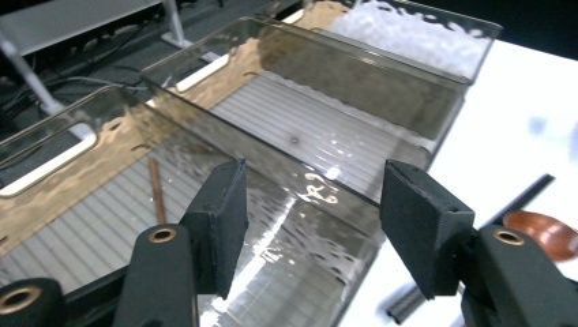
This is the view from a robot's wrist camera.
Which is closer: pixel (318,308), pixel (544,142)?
pixel (318,308)

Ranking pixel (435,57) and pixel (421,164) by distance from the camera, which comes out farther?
pixel (435,57)

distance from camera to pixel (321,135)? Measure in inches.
approximately 13.0 in

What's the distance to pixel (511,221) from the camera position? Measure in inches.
approximately 9.7 in

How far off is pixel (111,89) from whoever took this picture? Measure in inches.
approximately 10.1 in

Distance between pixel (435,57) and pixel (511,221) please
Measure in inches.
approximately 10.3 in

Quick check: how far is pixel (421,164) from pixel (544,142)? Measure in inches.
approximately 6.1 in

